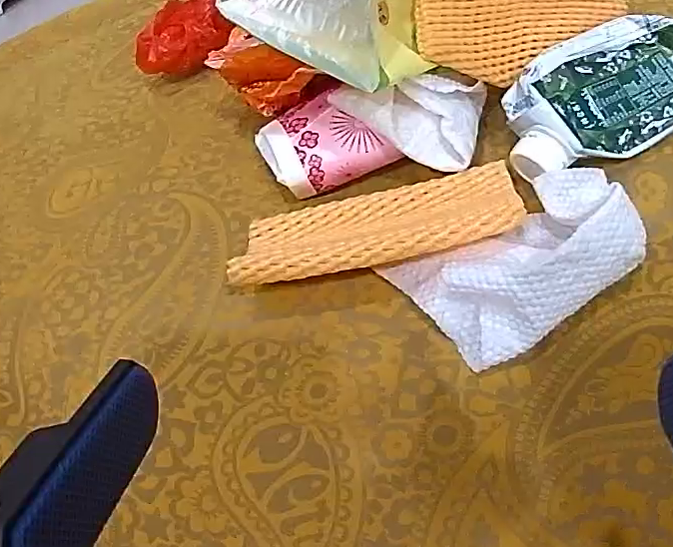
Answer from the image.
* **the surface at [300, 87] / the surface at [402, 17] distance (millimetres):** 73
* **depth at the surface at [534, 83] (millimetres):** 284
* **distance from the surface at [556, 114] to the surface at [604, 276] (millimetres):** 87
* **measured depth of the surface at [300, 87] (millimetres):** 320
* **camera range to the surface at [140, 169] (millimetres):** 391
